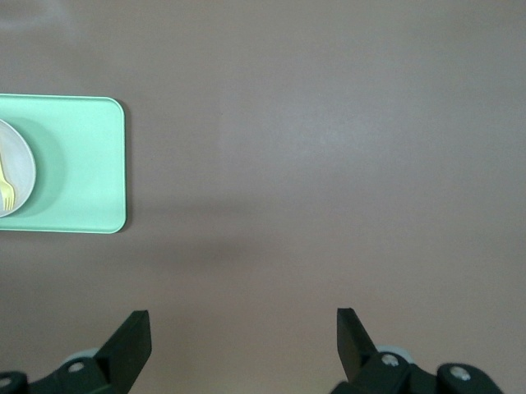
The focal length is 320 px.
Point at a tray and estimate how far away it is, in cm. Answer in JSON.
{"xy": [74, 135], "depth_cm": 61.6}
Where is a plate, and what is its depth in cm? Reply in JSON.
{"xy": [19, 167], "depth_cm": 62.2}
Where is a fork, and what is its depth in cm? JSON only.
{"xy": [6, 188], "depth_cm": 62.1}
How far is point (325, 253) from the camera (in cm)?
63.9
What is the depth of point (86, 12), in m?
0.59
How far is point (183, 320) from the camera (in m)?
0.66
